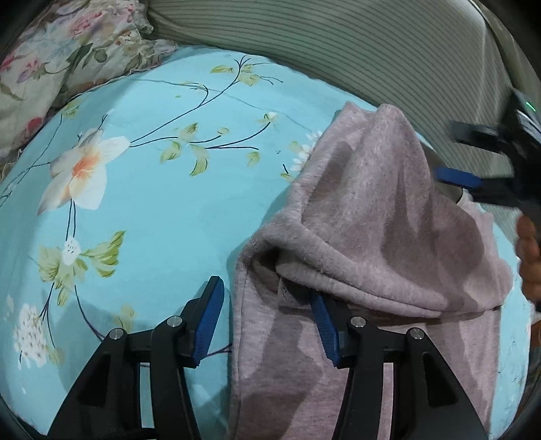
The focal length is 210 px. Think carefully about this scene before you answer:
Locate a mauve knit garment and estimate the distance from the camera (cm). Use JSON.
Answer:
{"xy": [372, 237], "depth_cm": 12.0}

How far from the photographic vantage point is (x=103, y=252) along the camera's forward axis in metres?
0.104

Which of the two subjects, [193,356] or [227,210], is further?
[227,210]

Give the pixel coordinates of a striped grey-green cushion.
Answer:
(338, 44)

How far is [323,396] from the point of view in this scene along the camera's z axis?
93 millimetres

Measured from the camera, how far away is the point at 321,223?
11.2 centimetres

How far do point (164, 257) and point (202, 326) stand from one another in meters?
0.057

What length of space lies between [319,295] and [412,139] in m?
0.160

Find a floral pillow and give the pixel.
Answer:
(68, 57)

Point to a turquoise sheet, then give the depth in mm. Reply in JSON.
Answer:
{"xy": [152, 202], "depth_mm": 129}

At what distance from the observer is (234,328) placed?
0.107 meters

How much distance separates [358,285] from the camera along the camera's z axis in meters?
0.093

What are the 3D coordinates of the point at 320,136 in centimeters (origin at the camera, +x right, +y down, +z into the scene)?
(5.3, -9.0, 18.9)

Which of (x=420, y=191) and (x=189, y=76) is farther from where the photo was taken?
(x=189, y=76)

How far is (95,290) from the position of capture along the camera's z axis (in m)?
0.092

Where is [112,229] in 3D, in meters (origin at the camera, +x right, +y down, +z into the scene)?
(-0.105, 0.002, 0.113)

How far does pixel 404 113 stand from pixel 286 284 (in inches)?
13.26

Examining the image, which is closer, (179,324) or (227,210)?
(179,324)

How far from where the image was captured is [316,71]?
246mm

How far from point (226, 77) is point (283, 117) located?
9.6 cm

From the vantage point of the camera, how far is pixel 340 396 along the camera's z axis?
9.4 centimetres
